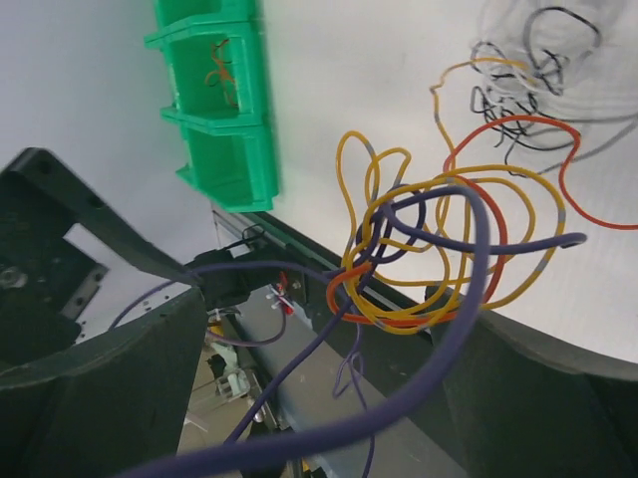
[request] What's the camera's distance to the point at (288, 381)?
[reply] The point at (288, 381) lies at roughly 0.818 m from the camera.
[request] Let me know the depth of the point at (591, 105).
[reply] Looking through the camera, the point at (591, 105) is about 0.216 m away.
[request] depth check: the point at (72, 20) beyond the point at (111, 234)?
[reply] Yes.
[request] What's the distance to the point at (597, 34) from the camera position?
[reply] The camera is separated from the point at (597, 34) by 0.204 m.
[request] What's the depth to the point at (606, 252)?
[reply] The point at (606, 252) sits 0.232 m from the camera.
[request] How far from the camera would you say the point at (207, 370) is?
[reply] The range from the camera to the point at (207, 370) is 1.034 m.
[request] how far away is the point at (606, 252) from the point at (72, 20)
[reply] The segment joining the point at (72, 20) and the point at (606, 252) has a length of 0.804 m.
